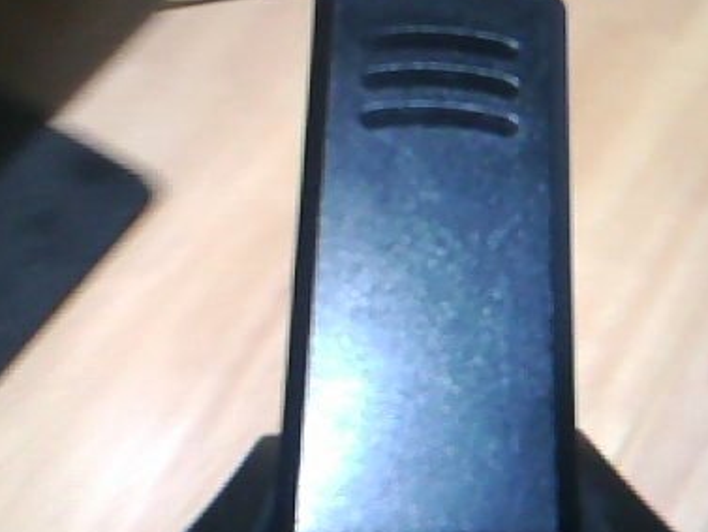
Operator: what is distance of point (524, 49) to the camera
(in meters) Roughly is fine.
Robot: 0.11m
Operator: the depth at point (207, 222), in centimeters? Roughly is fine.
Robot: 46cm
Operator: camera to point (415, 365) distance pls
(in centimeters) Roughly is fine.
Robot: 10cm
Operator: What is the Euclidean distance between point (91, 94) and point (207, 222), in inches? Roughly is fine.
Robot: 5in
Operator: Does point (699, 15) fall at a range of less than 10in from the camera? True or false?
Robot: False
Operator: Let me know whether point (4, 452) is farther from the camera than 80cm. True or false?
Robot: False
